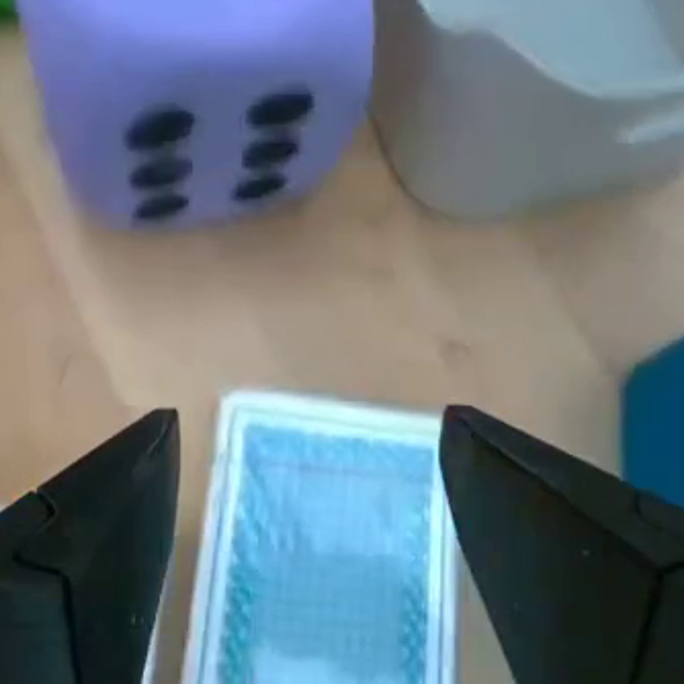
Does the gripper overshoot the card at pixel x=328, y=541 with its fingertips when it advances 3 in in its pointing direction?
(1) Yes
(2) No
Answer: (1) Yes
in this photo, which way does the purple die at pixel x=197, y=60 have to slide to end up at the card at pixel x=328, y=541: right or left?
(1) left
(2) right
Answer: (2) right
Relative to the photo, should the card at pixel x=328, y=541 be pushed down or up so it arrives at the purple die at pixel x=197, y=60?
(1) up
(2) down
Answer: (1) up
